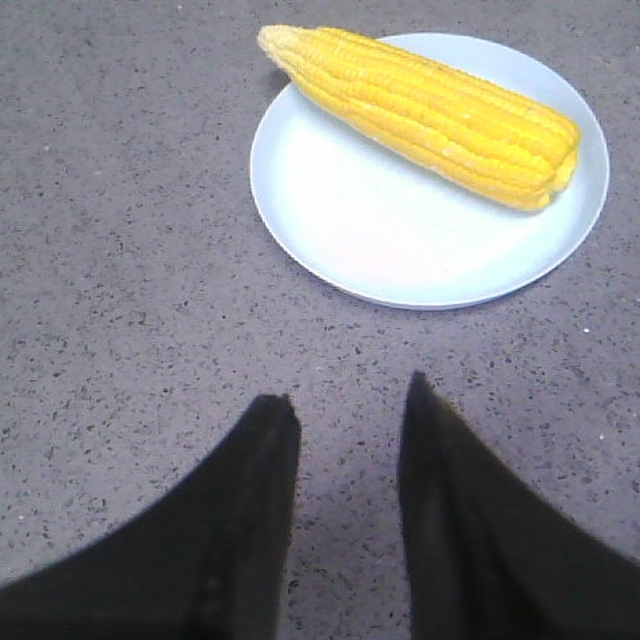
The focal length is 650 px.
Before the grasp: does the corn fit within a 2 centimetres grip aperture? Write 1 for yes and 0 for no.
0
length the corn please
Roughly 18.4 centimetres
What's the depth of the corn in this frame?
Roughly 31.1 centimetres
